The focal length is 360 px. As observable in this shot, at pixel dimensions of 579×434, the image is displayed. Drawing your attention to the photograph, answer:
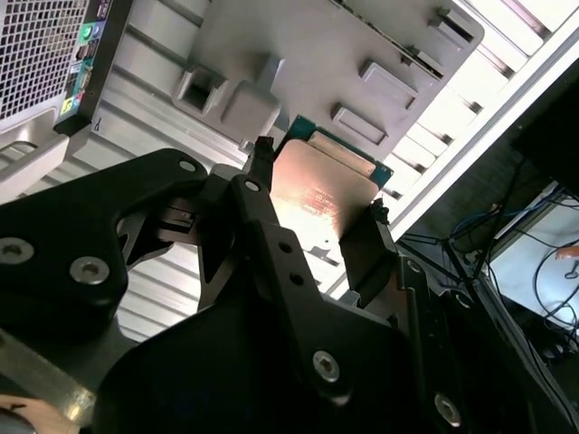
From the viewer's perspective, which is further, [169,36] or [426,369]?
[169,36]

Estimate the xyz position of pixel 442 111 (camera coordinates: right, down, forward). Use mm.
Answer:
(155, -104, 356)

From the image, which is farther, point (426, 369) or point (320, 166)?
point (320, 166)

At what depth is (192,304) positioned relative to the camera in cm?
51.2

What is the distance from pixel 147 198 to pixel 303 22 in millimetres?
281

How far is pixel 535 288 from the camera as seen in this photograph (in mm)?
1428

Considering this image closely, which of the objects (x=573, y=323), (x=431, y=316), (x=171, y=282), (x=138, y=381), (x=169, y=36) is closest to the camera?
(x=138, y=381)

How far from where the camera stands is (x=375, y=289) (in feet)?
0.41

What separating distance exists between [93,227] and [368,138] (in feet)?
1.04

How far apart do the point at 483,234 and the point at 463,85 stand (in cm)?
121.1

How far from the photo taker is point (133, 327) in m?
0.54

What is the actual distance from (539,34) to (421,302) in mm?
347

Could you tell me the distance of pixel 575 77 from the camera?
3.710 feet

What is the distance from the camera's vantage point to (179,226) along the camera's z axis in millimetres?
104

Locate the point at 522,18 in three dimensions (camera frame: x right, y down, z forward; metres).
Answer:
(0.205, -0.173, 0.311)

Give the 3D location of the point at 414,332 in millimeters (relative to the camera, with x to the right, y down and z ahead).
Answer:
(30, 27, 83)

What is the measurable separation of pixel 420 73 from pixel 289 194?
0.25 meters

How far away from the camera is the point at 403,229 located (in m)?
0.43

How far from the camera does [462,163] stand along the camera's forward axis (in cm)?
38.5

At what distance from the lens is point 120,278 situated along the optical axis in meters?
0.07

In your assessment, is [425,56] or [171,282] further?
[171,282]

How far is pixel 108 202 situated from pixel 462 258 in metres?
1.62

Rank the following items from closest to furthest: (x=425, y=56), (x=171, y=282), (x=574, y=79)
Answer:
(x=425, y=56)
(x=171, y=282)
(x=574, y=79)
